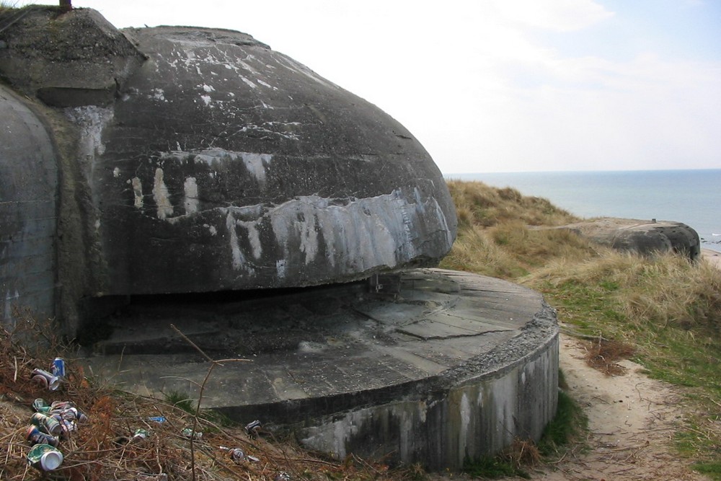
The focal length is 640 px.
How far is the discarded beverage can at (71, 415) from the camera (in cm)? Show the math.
Endpoints: (51, 412), (87, 419)
Physical span: about 11.7 cm
Span in pixels = sqrt((87 - 51)^2 + (419 - 412)^2) = 37 px
Distance = focal length * physical span / span in pixels = 640 * 11.7 / 37 = 202.4 cm
